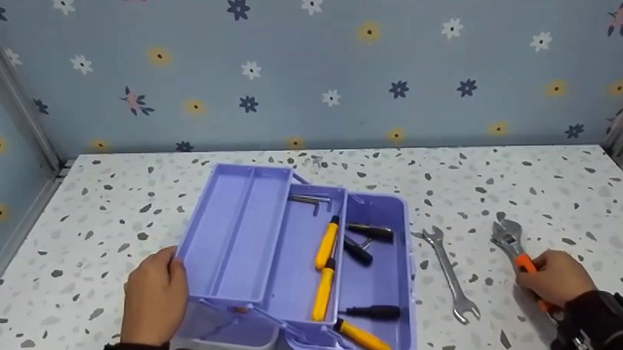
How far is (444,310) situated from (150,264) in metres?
0.403

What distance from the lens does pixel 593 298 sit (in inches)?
18.13

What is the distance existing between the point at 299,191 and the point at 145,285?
0.280 meters

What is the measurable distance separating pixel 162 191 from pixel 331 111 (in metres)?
0.364

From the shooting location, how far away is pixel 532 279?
54.6 centimetres

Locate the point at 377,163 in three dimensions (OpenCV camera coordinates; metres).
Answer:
(0.133, -0.023, 0.814)

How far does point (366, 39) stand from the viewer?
721 mm

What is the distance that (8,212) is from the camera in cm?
74.4

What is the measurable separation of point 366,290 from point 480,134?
45.4 cm

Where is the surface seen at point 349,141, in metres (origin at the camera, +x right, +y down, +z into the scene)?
(0.080, -0.071, 0.853)

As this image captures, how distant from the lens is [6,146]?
0.741 meters

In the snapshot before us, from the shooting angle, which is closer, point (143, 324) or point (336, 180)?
point (143, 324)

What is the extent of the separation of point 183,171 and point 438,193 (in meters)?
0.498

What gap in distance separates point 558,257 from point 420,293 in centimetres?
18.8

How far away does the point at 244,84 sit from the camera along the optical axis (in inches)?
30.32

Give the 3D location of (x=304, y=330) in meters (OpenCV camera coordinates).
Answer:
(-0.008, 0.183, 0.468)

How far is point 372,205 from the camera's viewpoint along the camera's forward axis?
25.57 inches

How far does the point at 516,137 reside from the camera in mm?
859

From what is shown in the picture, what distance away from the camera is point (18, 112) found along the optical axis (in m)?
0.761
